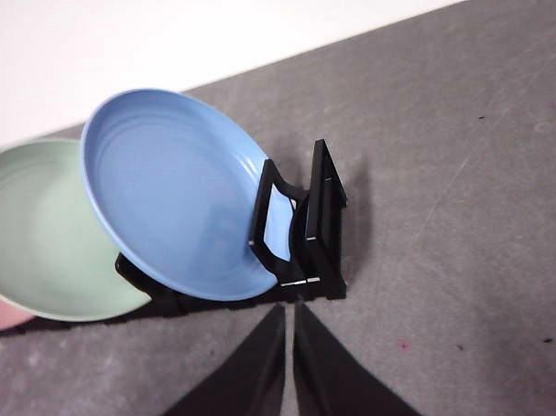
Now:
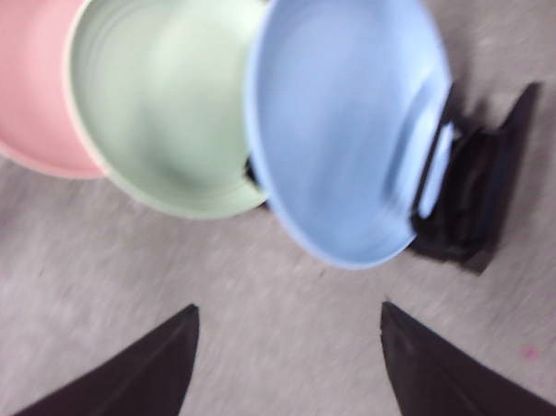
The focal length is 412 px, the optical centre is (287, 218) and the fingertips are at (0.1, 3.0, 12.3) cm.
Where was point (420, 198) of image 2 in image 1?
[262, 236]
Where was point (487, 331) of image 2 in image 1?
[364, 339]
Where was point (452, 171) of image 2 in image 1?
[294, 226]
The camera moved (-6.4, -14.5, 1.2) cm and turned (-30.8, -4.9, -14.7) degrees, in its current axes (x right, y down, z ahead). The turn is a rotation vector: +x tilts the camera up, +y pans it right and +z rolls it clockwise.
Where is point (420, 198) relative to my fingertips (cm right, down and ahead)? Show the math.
In image 1: (262, 236)
Lens distortion: small
With the camera's turn undone = (262, 236) rotated by (30.8, 4.9, 14.7) degrees = (324, -4)
Parallax in y = -4 - 198 = -202 px
Pixels from centre = -4 - 218 = -222 px
Depth = (focal length × move down - pixels from centre × move ahead) / parallax = (412 × (-14.5) - (-222) × 1.2) / (-202) = (-5974 - (-266.4)) / (-202) = -5707.6 / (-202) = 28.3 cm
Right of the camera = (x - centre x) × depth / focal length = (420 - 287) × 28.3 / 412 = 9.1 cm
Down from the camera = (y - centre y) × depth / focal length = (198 - 218) × 28.3 / 412 = -1.4 cm
From the fingertips = (right, down, depth) - fingertips = (9.1, -1.4, 28.3) - (0.1, 3.0, 12.3) = (9.0, -4.4, 16.0) cm
Between the fingers? no
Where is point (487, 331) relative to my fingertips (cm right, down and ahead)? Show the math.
In image 1: (364, 339)
Lens distortion: small
With the camera's turn undone = (364, 339) rotated by (30.8, 4.9, 14.7) degrees = (395, 135)
Parallax in y = 135 - 331 = -196 px
Pixels from centre = 135 - 218 = -83 px
Depth = (focal length × move down - pixels from centre × move ahead) / parallax = (412 × (-14.5) - (-83) × 1.2) / (-196) = (-5974 - (-99.6)) / (-196) = -5874.4 / (-196) = 30.0 cm
Right of the camera = (x - centre x) × depth / focal length = (487 - 287) × 30.0 / 412 = 14.6 cm
Down from the camera = (y - centre y) × depth / focal length = (331 - 218) × 30.0 / 412 = 8.2 cm
From the fingertips = (right, down, depth) - fingertips = (14.6, 8.2, 30.0) - (0.1, 3.0, 12.3) = (14.5, 5.2, 17.7) cm
Between the fingers? no
